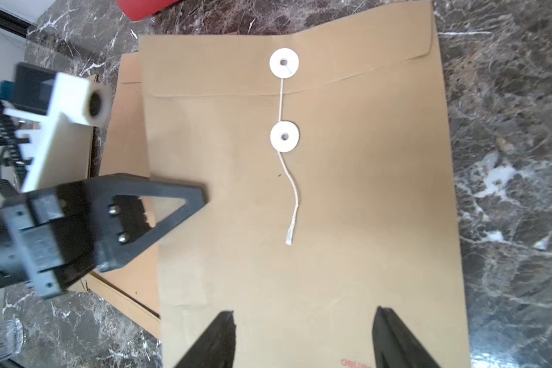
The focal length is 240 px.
[INFO] required jaw opening for the white disc near 283,58: 1.1 in.
